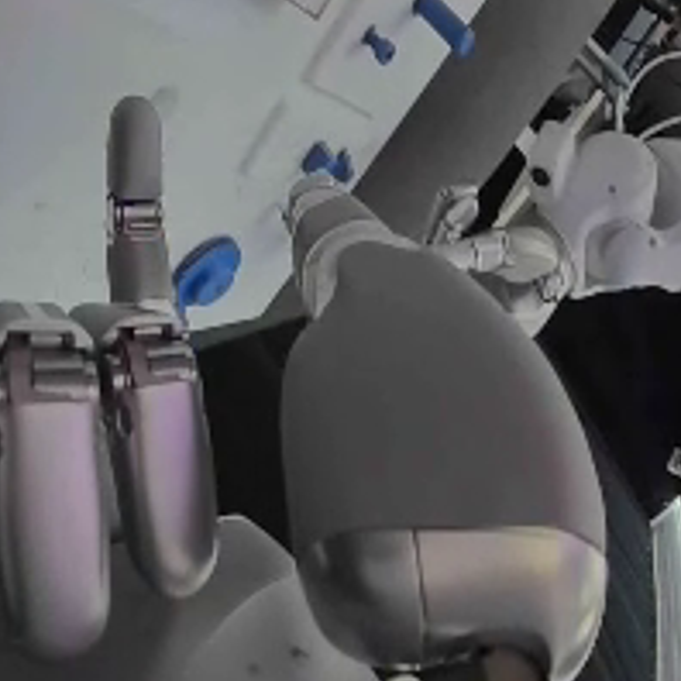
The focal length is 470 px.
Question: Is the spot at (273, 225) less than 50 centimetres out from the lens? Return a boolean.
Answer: True

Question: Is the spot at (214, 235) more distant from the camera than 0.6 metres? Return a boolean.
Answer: False

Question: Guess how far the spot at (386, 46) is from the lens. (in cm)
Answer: Maybe 26.3 centimetres.

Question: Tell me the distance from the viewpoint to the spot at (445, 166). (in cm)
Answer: It's about 58.6 centimetres away.

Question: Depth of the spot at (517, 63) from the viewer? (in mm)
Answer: 524 millimetres or so.

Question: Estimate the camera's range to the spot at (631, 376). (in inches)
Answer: Close to 89.6 inches.

